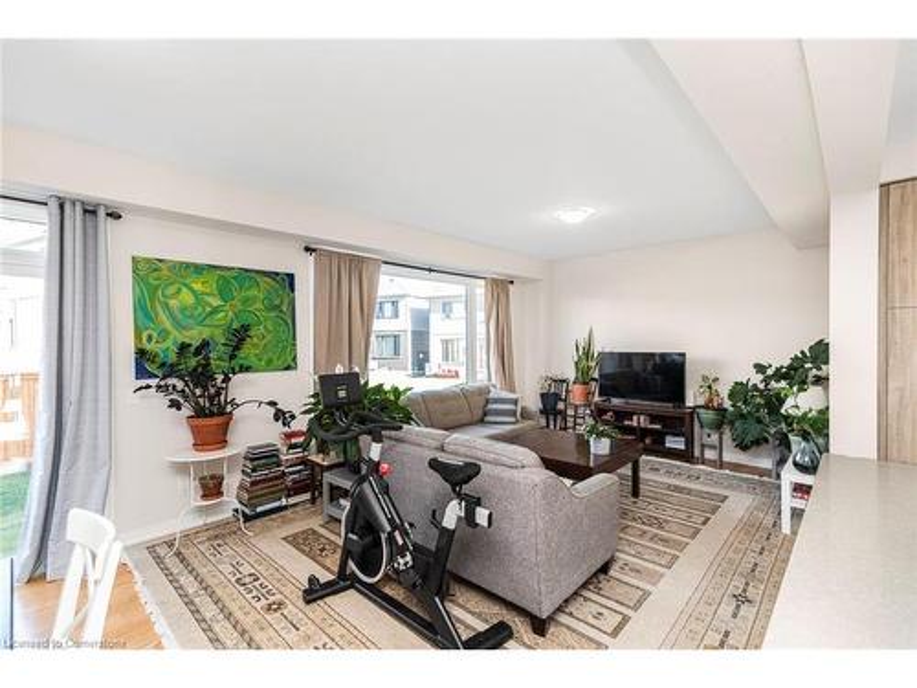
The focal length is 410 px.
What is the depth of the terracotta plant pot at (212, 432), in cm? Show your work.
Edges: (186, 420), (232, 420)
Actual span ≈ 32.7 cm
Apparent span = 232 - 186 = 46 px
Depth = focal length × actual span / apparent span = 410 × 32.7 / 46 = 291.5 cm
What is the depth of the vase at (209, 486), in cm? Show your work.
Edges: (210, 472), (210, 501)
Actual span ≈ 20.5 cm
Apparent span = 501 - 472 = 29 px
Depth = focal length × actual span / apparent span = 410 × 20.5 / 29 = 289.8 cm
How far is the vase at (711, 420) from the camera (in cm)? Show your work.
Edges: (696, 418), (726, 418)
Actual span ≈ 30.3 cm
Apparent span = 726 - 696 = 30 px
Depth = focal length × actual span / apparent span = 410 × 30.3 / 30 = 414.1 cm
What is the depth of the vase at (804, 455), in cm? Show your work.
Edges: (806, 437), (806, 473)
Actual span ≈ 24.8 cm
Apparent span = 473 - 437 = 36 px
Depth = focal length × actual span / apparent span = 410 × 24.8 / 36 = 282.4 cm
